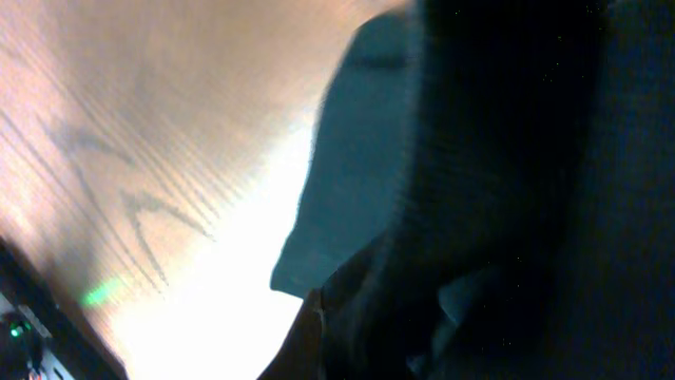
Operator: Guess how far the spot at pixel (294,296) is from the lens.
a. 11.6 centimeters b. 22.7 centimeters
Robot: b
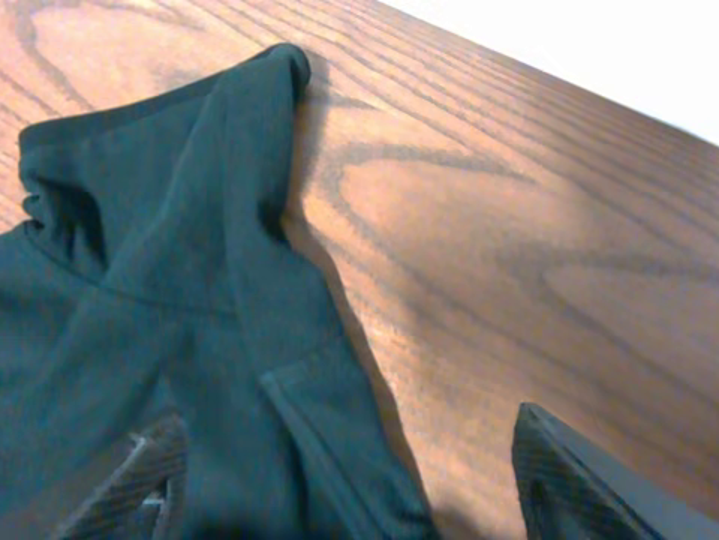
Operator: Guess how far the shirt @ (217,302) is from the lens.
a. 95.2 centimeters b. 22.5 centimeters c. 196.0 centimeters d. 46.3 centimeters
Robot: b
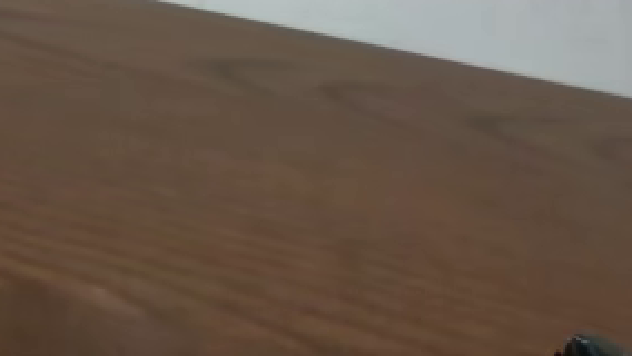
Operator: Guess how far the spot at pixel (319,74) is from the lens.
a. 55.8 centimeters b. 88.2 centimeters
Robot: a
